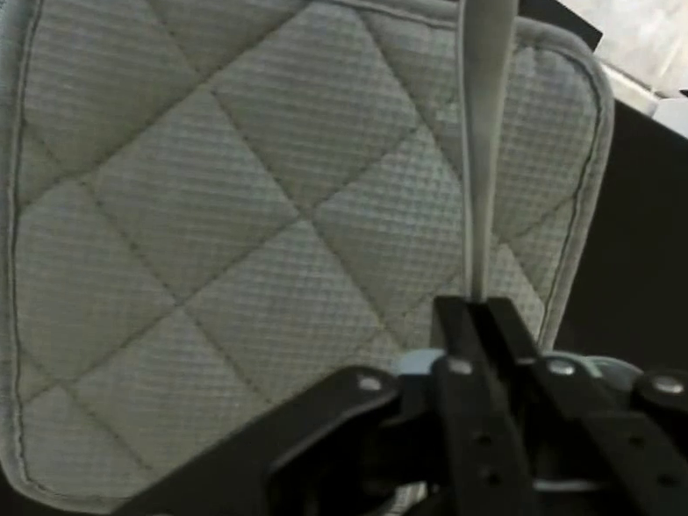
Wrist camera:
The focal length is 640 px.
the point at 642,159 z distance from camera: 35.5 centimeters
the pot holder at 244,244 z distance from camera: 21.7 centimeters
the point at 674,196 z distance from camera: 36.3 centimeters
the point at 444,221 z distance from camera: 22.8 centimeters
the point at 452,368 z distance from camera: 12.6 centimeters
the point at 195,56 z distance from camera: 20.3 centimeters
